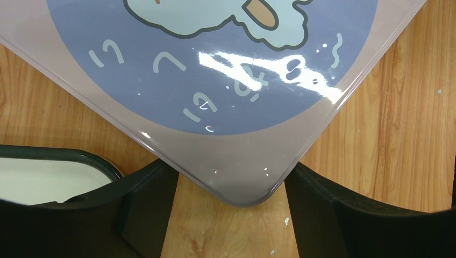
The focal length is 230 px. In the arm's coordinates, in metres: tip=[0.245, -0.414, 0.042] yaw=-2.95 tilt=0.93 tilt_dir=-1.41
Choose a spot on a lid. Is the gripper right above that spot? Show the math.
Lid: at (220, 78)
Going straight down, the gripper lands at: (230, 160)
Error right in the image ≈ -0.007 m
Error up in the image ≈ 0.043 m
Image right, in the arm's axes = (cos(yaw), sin(yaw)) = (cos(-2.95), sin(-2.95)) = (-0.982, -0.190)
Image up, in the arm's axes = (-sin(yaw), cos(yaw)) = (0.190, -0.982)
Move = error right × image right + error up × image up = -0.007 × (-0.982, -0.190) + 0.043 × (0.190, -0.982) = (0.015, -0.041) m
Goal = tip + move = (0.245, -0.414) + (0.015, -0.041) = (0.260, -0.455) m
Length of the move = √(0.015² + (-0.041)²) = 0.044 m
Lined up (within 0.02 m)? 0.044 ≥ 0.02, so no
